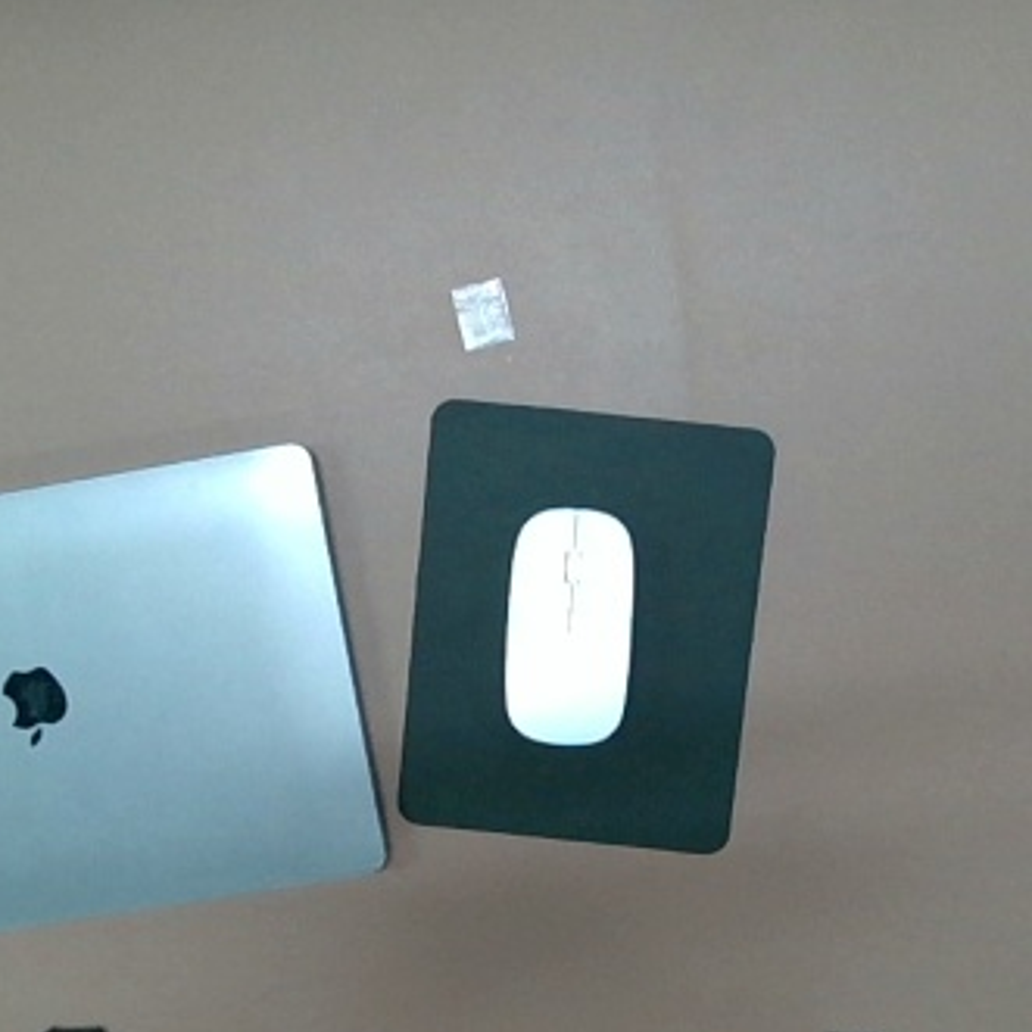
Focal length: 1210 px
Judged by actual dimensions rather than image size, the smaller of the laptop and the white mouse is the white mouse.
Left/right direction to push the white mouse to the laptop: left.
